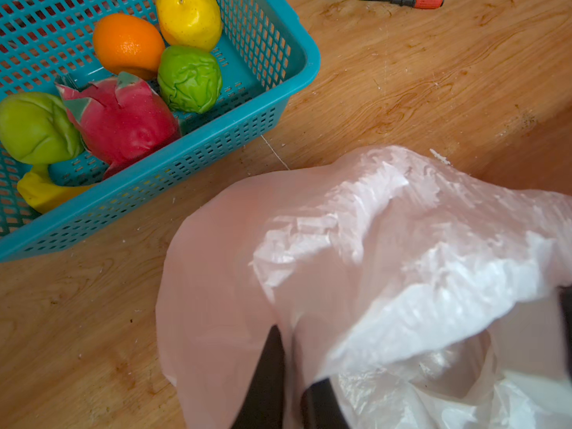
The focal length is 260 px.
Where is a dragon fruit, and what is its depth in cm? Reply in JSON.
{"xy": [125, 122], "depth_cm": 23.2}
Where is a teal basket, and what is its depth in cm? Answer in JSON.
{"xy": [3, 35], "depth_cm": 28.2}
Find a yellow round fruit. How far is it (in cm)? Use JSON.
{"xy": [187, 9], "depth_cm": 30.0}
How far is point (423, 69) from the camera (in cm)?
36.9
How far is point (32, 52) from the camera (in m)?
0.31
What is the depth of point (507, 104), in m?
0.35
